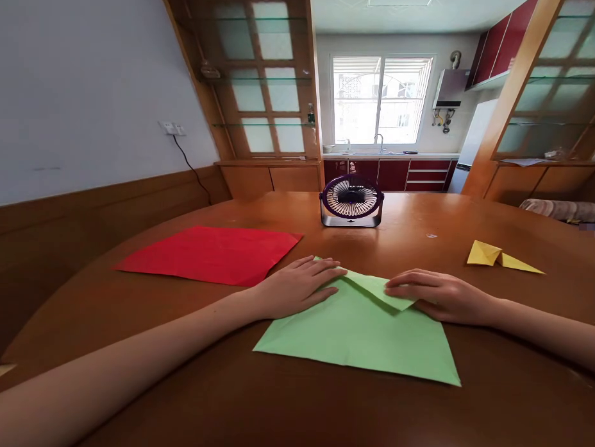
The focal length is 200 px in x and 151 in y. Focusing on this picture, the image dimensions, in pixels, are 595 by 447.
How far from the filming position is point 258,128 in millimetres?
1917

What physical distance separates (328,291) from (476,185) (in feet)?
6.964

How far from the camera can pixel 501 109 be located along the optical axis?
1.277m

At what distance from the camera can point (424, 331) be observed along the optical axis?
208 millimetres

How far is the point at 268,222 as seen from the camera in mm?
618

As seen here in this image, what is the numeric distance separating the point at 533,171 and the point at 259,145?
2.397 m

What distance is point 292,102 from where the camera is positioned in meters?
1.694

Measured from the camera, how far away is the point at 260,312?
25.7cm

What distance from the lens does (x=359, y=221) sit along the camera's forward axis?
549 millimetres

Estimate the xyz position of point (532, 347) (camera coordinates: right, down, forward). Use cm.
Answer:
(25.5, 18.1, 16.5)

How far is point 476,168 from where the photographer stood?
5.194 feet

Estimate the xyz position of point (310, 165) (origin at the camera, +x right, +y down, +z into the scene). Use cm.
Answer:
(11.9, -61.7, 168.9)

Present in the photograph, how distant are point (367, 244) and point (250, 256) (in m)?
0.251

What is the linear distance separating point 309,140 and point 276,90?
1.612 feet

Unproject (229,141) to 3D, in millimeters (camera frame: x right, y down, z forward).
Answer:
(-582, -988, 2094)

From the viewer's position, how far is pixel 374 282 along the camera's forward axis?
0.948 feet

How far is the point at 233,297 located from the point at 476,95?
425.1cm

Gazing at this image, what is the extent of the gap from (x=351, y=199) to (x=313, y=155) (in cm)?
163.3
